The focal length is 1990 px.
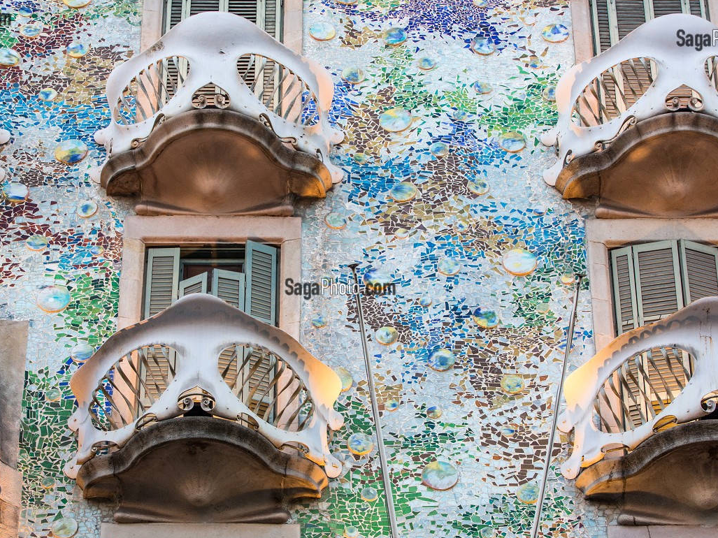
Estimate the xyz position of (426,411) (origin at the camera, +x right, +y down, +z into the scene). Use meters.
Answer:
(0.59, 1.24, 17.37)

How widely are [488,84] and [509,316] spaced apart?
285 centimetres

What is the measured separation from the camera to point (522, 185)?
18947mm

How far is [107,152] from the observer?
1905 centimetres

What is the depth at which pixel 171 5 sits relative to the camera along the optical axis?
20495mm

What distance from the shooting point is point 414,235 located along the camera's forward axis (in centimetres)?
1854

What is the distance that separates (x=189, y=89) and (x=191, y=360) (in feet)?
10.1

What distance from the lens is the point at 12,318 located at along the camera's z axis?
17.9 metres

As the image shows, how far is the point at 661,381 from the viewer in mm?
17439

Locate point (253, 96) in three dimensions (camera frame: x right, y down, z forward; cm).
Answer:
(-99, -161, 1868)

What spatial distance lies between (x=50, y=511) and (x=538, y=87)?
6536 millimetres

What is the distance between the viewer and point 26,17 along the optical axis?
20.3 meters

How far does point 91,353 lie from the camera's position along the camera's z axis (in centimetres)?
1777

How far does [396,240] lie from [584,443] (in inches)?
112

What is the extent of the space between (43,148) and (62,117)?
1.43 ft

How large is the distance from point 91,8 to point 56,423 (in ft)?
16.6

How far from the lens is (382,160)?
1916 centimetres

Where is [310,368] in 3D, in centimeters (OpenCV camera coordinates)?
(-42, 85, 1704)
